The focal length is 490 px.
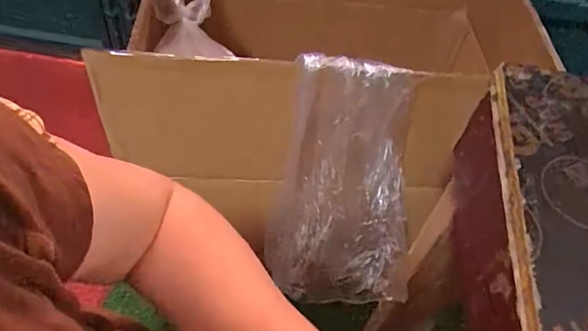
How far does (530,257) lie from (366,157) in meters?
0.326

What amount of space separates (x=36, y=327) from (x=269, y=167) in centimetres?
66.9

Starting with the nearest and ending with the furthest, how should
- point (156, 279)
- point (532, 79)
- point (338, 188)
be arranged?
point (156, 279)
point (532, 79)
point (338, 188)

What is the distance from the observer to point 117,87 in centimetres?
68.0

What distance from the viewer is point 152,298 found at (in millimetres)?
349

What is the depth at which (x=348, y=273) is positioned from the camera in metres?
0.694

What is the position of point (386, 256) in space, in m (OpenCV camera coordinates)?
(0.127, 0.124, 0.666)

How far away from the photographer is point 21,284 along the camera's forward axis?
0.215 metres

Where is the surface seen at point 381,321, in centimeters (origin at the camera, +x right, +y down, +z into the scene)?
(12.4, 22.1, 69.1)

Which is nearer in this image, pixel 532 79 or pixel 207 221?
pixel 207 221

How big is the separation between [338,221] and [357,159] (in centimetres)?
8.6

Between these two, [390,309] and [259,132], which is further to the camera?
[259,132]

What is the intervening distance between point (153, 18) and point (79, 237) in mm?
613

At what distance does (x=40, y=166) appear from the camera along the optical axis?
0.783ft

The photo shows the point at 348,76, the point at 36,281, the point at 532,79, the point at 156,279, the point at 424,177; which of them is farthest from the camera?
the point at 424,177

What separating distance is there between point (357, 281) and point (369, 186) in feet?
0.471

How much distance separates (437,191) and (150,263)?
1.817 feet

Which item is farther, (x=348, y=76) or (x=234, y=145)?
(x=234, y=145)

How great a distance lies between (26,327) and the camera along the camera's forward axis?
0.216m

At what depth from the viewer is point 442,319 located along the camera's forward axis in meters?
0.650

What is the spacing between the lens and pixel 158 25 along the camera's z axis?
813 millimetres

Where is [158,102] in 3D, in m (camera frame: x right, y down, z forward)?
(-0.197, -0.092, 0.707)

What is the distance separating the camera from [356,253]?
0.683 metres
